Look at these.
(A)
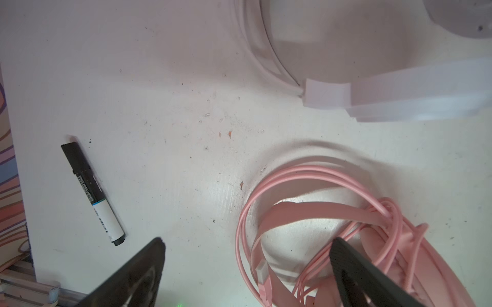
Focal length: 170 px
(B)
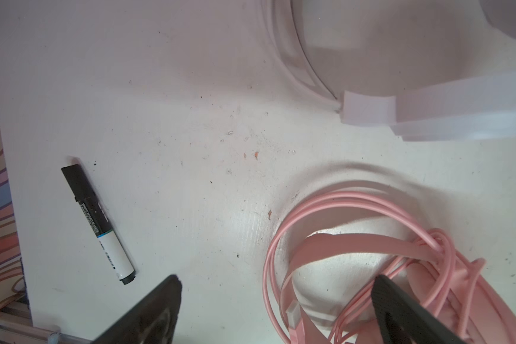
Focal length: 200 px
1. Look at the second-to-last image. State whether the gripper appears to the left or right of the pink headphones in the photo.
Left
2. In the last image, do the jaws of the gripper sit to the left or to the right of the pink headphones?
Left
